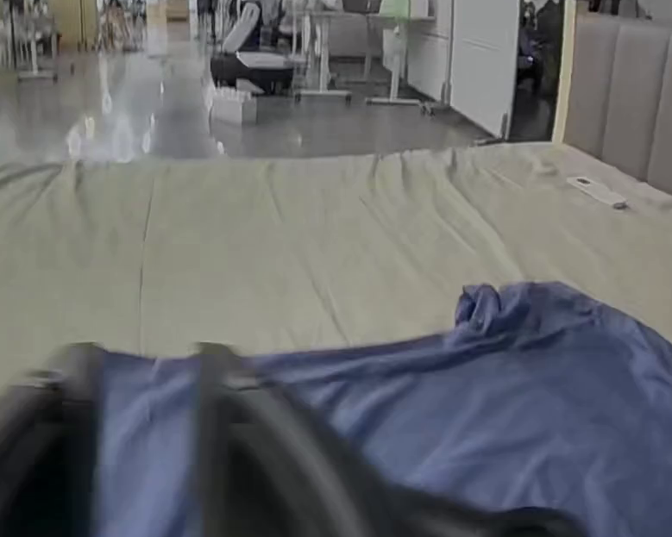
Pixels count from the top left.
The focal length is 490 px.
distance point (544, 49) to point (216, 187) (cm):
493
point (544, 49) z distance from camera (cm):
467
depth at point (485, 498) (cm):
39
